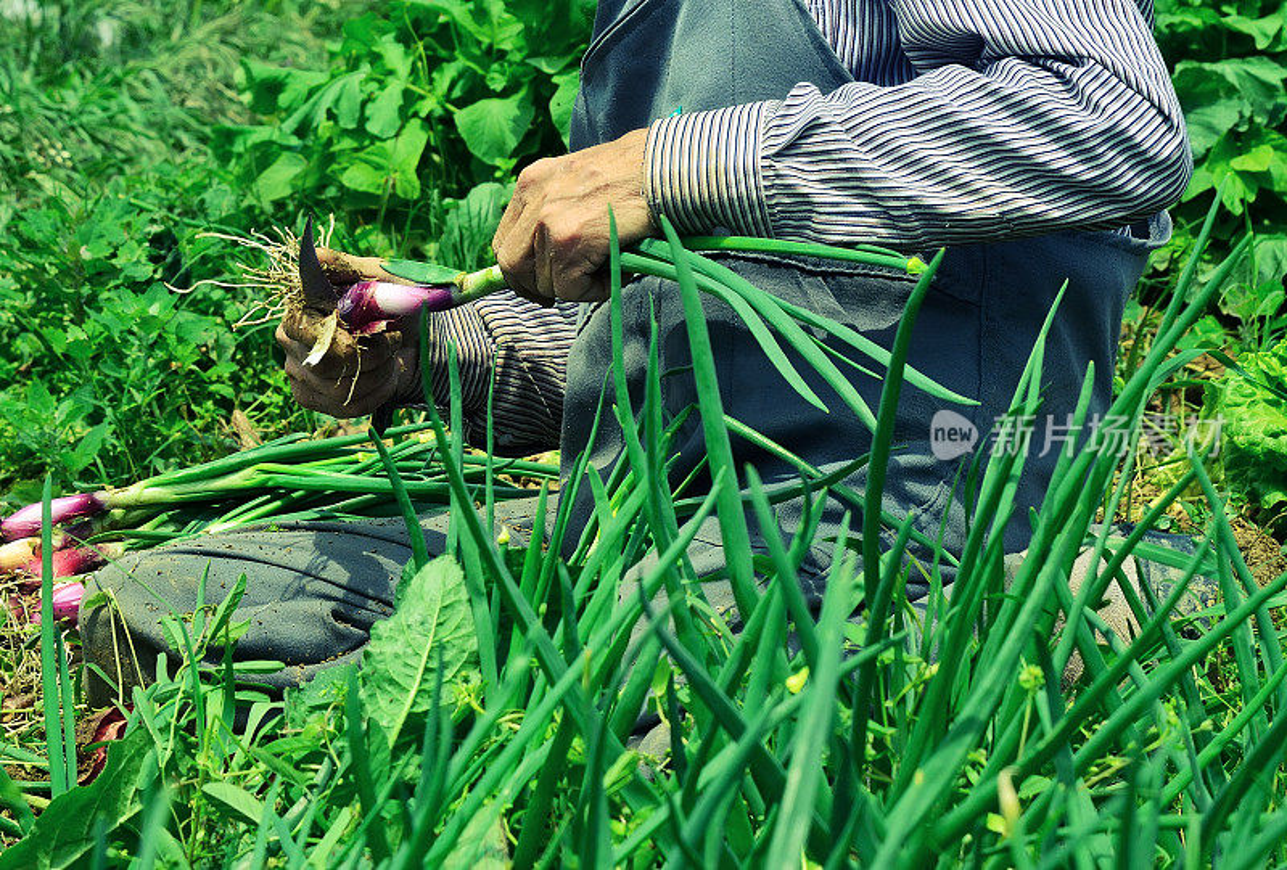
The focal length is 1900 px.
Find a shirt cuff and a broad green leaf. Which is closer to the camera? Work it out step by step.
Shirt cuff: pixel (708, 171), depth ≈ 125.0 cm
Broad green leaf: pixel (419, 647), depth ≈ 101.7 cm
Comparison: 101.7 < 125.0
Answer: broad green leaf
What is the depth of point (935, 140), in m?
1.255
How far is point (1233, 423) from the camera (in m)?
1.714
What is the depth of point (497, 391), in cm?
169.0
